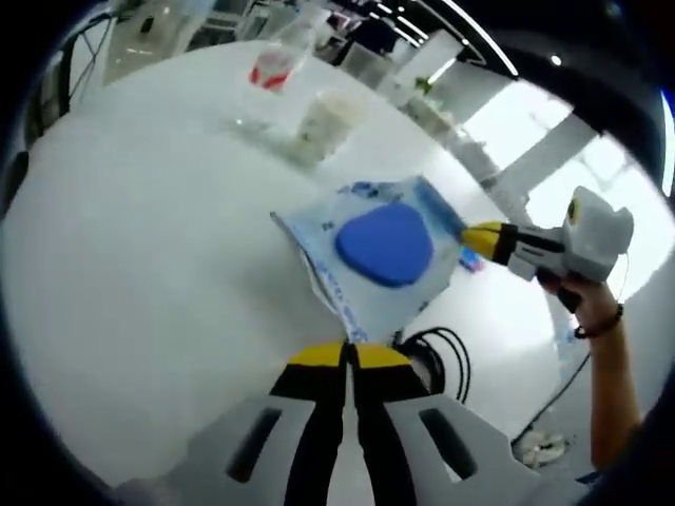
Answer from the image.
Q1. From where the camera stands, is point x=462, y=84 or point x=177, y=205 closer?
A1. point x=177, y=205

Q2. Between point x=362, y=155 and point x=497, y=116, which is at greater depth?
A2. point x=497, y=116

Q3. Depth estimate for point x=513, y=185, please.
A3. 1.184 m

